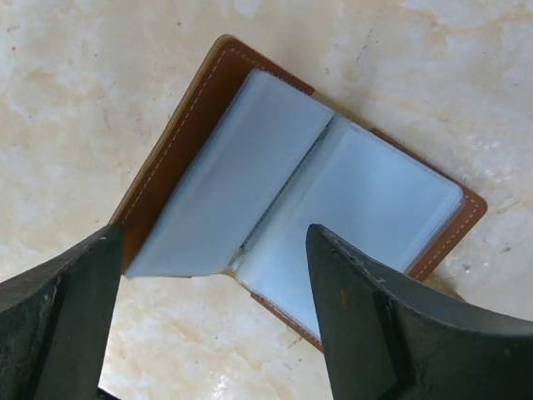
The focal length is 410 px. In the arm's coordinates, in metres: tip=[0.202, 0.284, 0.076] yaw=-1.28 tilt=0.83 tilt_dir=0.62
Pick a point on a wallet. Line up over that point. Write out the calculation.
Wallet: pixel (267, 164)
Spot straight below the gripper: (229, 222)
Offset right in the picture: about 0.014 m
Offset up in the picture: about 0.024 m
Picture right, in the arm's axes = (cos(yaw), sin(yaw)) = (cos(-1.28), sin(-1.28)) = (0.287, -0.958)
Picture up, in the arm's axes = (-sin(yaw), cos(yaw)) = (0.958, 0.287)
Move = offset right * picture right + offset up * picture up = 0.014 * (0.287, -0.958) + 0.024 * (0.958, 0.287) = (0.027, -0.007) m
New position = tip + move = (0.202, 0.284) + (0.027, -0.007) = (0.229, 0.277) m
Distance to move = sqrt(0.027^2 + (-0.007)^2) = 0.028 m
Lined up before moving (within 0.02 m)? 0.028 >= 0.02, so no
